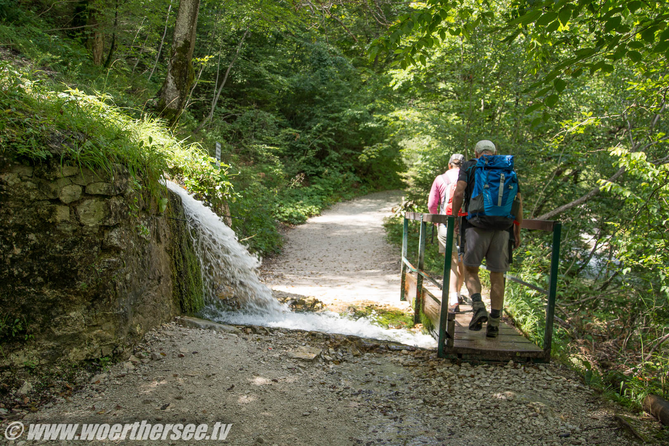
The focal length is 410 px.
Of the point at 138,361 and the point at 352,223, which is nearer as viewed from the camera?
the point at 138,361

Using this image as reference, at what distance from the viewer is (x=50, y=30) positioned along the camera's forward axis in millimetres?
7914

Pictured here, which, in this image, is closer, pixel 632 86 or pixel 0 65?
pixel 0 65

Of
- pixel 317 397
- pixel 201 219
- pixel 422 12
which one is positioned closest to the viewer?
pixel 317 397

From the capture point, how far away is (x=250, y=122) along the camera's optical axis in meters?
16.1

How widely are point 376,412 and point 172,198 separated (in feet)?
10.8

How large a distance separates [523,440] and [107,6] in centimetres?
1070

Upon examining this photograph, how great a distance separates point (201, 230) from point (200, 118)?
1149 cm

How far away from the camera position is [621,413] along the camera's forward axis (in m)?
3.15

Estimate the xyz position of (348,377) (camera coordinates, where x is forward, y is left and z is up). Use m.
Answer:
(3.71, -0.13, -1.39)

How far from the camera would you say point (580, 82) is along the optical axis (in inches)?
315

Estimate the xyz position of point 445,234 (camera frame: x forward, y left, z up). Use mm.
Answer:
(5387, -1449, -148)

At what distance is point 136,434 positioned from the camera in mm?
2551

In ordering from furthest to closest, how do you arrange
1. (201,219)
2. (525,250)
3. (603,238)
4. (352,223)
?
(352,223)
(525,250)
(603,238)
(201,219)

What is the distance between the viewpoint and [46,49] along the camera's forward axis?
284 inches

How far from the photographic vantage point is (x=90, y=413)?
2715mm

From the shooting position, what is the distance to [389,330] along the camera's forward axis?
17.0ft

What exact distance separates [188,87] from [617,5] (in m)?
6.20

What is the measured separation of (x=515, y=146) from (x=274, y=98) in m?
12.4

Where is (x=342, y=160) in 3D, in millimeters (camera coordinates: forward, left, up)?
(21453, -398, 3257)

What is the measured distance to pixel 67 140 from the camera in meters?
3.26

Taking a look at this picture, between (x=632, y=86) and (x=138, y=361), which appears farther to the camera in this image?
(x=632, y=86)

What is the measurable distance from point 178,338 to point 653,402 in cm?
405
